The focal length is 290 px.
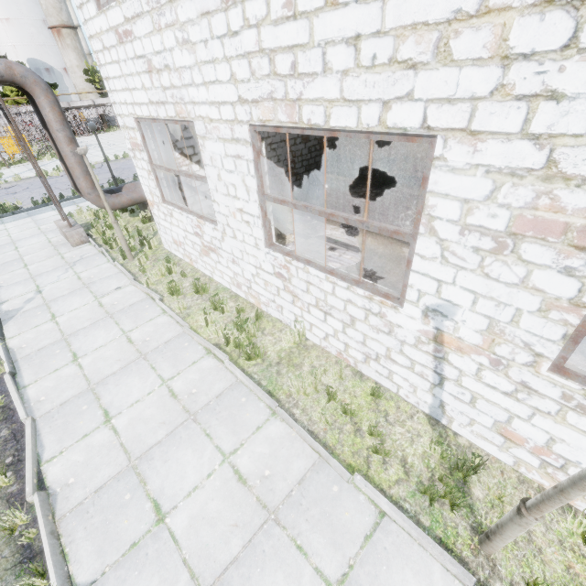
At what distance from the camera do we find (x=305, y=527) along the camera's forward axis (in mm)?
3594

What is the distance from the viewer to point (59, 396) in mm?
5418

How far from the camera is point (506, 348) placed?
3252 millimetres

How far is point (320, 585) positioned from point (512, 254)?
3.99m

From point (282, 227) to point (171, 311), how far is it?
4.36m

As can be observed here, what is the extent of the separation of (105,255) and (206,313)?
5.21 m

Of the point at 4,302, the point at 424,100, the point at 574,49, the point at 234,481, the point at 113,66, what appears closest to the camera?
the point at 574,49

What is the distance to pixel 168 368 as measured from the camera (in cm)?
577

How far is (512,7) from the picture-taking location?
207 cm

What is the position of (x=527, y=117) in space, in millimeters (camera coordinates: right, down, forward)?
(1825, -1363, 2277)

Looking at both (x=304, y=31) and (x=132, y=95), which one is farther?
(x=132, y=95)

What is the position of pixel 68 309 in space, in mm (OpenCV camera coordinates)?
(-5808, 438, 7570)

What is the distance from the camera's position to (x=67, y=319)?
7.26 m

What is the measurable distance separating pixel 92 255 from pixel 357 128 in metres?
10.1

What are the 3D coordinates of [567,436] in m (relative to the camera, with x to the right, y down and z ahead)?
(3.03, 1.58, 3.23)

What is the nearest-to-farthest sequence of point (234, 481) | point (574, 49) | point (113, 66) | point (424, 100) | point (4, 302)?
point (574, 49) < point (424, 100) < point (234, 481) < point (113, 66) < point (4, 302)

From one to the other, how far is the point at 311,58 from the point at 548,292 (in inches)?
135

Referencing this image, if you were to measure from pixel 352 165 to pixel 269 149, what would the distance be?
4650mm

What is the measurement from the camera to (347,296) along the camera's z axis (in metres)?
4.69

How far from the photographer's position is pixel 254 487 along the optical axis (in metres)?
3.99

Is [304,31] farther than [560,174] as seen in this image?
Yes

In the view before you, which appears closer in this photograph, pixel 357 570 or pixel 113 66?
pixel 357 570

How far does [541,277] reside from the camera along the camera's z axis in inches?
107
